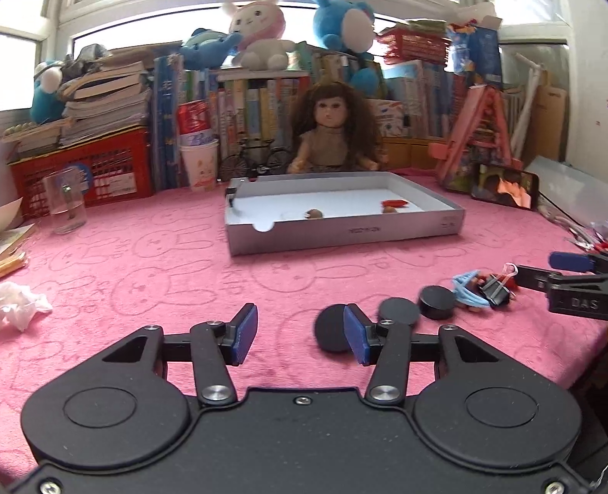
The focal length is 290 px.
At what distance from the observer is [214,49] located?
518mm

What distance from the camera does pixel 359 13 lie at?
1.842ft

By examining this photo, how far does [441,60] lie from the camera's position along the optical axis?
0.646 m

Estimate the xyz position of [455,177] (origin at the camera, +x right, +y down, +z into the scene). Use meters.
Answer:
(0.322, -0.146, 0.538)

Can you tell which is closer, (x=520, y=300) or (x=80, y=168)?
(x=520, y=300)

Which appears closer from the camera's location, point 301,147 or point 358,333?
point 358,333

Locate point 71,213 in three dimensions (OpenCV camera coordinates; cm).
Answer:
(-38.9, -5.4, 36.2)

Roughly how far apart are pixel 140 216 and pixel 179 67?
0.330m

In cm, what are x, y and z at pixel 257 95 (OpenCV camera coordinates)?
(-10.8, -35.0, 59.1)

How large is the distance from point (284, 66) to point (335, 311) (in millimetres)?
605

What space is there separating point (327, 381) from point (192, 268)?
182 mm

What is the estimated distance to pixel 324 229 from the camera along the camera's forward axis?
0.304 meters

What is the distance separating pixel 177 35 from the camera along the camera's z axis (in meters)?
0.593

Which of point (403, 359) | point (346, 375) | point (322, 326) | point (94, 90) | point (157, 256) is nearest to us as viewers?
point (403, 359)

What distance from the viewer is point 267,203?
456 millimetres

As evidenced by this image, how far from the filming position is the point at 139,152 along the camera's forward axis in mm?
500

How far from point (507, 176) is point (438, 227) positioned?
0.315m

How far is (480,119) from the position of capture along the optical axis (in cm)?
47.8

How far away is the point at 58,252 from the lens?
0.298 m

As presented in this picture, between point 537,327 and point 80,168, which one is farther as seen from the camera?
point 80,168

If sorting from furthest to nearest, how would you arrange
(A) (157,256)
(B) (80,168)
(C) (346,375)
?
(B) (80,168)
(A) (157,256)
(C) (346,375)

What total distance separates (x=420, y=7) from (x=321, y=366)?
3.581 feet

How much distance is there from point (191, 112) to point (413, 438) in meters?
0.562
